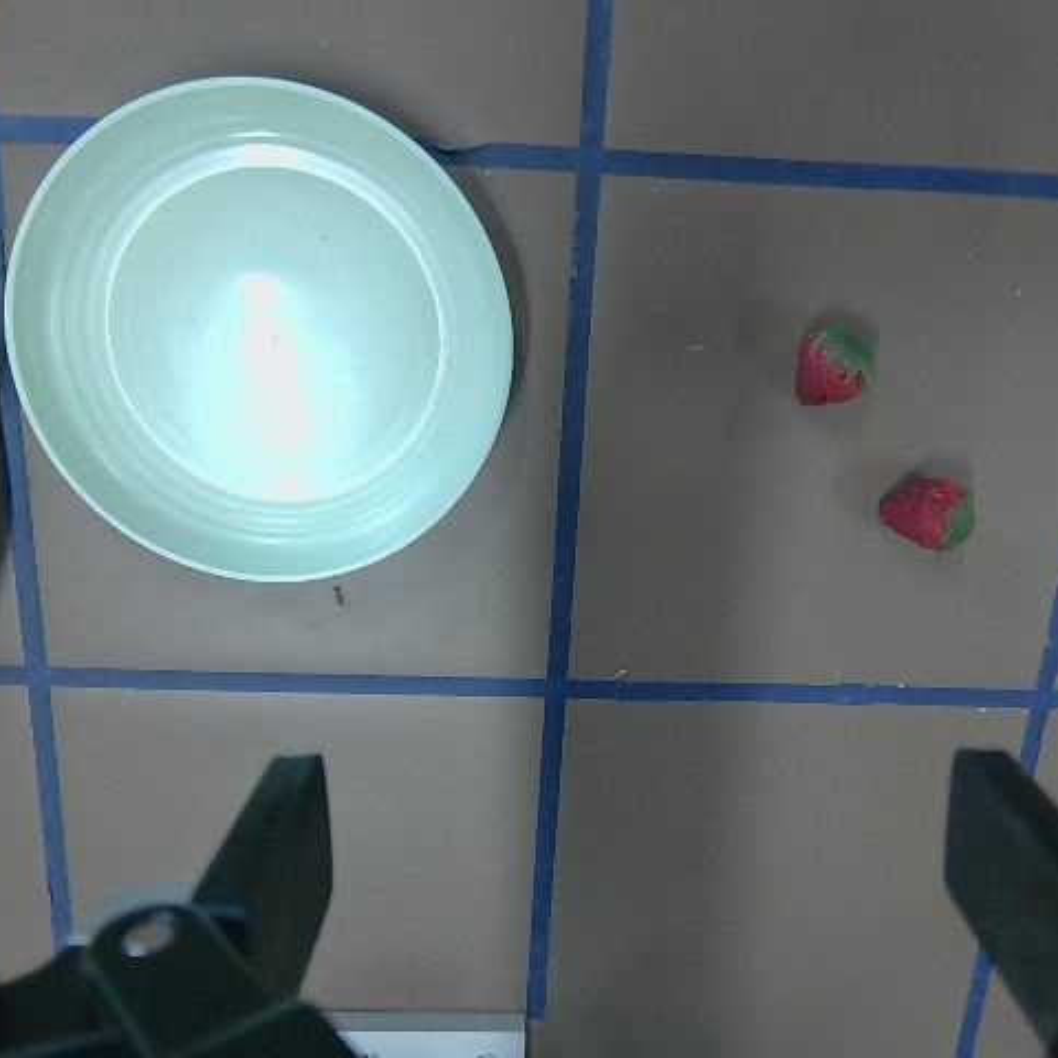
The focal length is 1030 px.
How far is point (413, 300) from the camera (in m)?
0.42
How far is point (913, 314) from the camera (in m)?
0.44
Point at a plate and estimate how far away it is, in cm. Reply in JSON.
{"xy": [258, 307], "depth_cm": 41.9}
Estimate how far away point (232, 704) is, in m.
0.48
